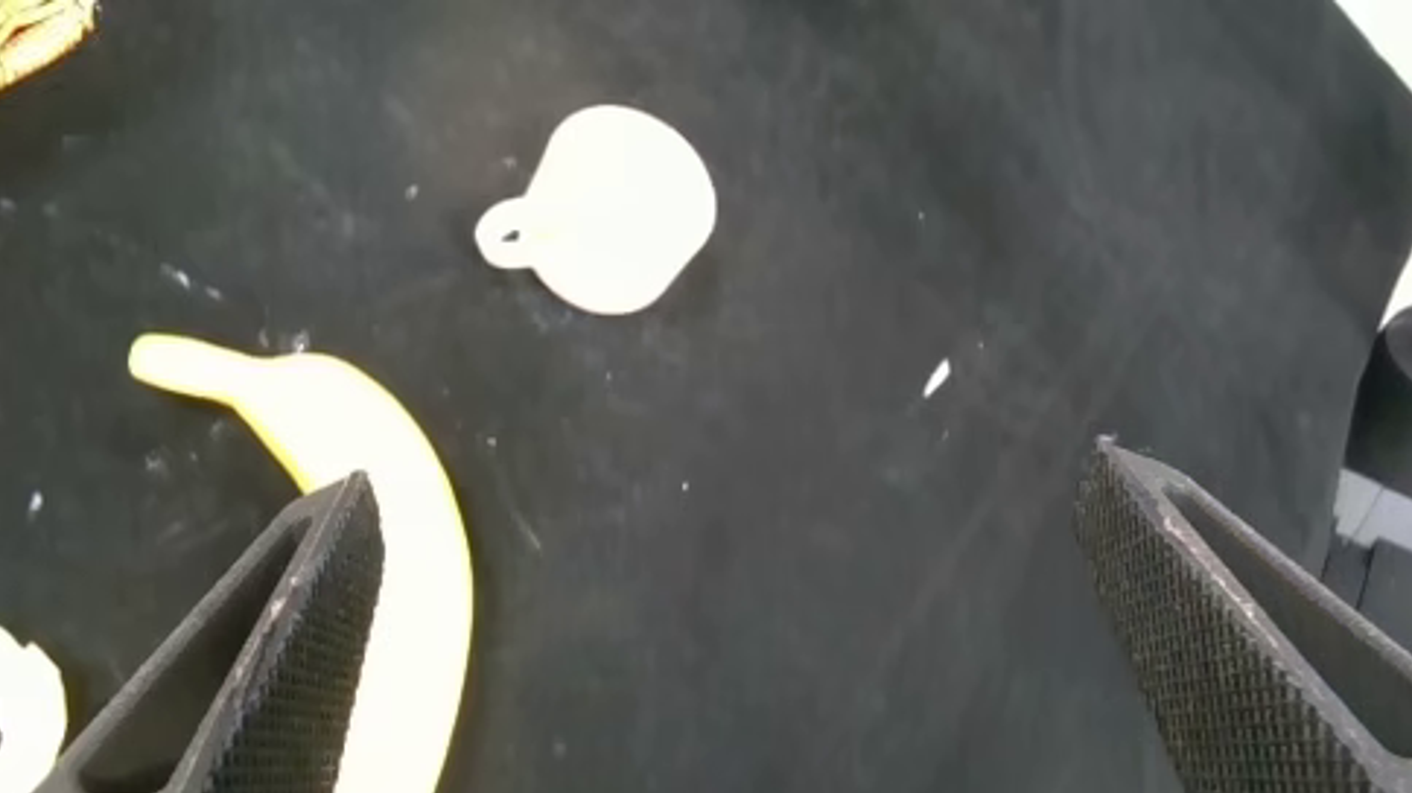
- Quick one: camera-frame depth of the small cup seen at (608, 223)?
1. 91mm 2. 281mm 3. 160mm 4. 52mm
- 2
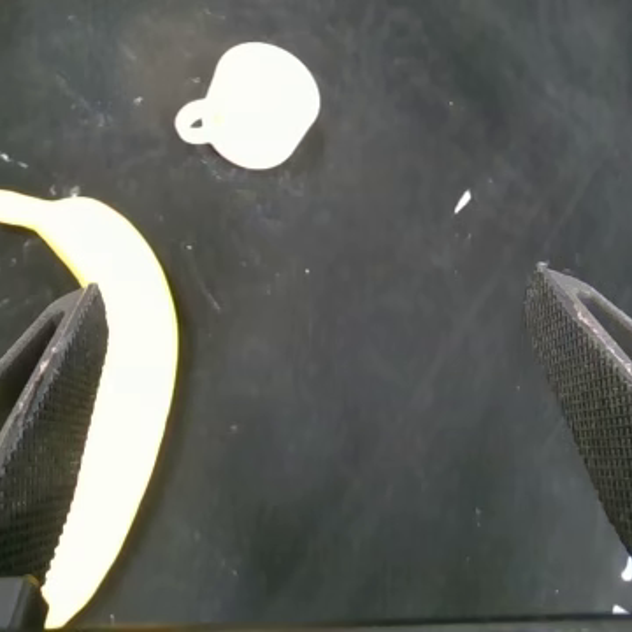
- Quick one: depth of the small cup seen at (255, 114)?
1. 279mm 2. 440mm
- 1
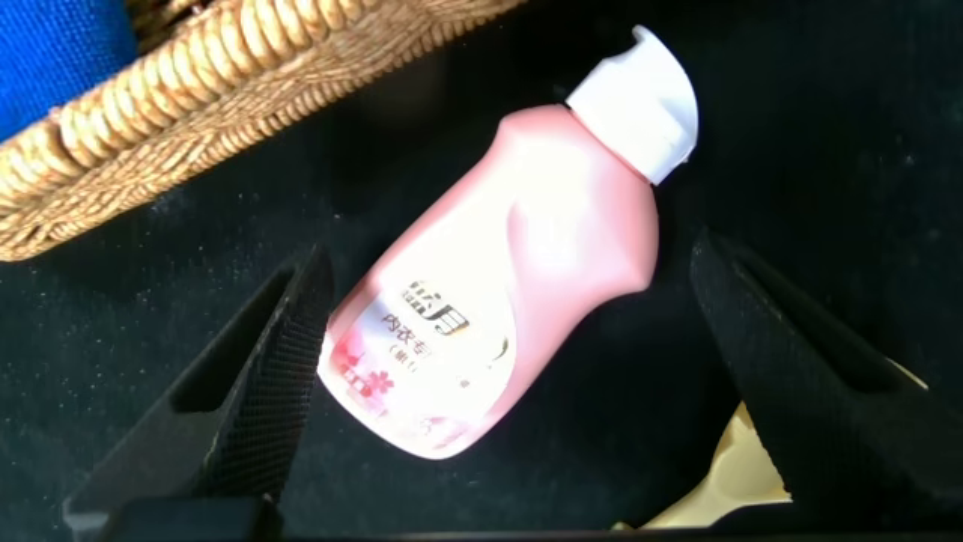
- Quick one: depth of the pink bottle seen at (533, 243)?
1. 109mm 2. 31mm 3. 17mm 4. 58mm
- 1
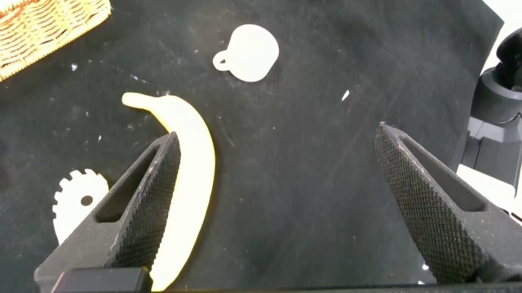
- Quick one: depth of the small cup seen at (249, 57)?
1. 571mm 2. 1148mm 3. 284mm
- 3
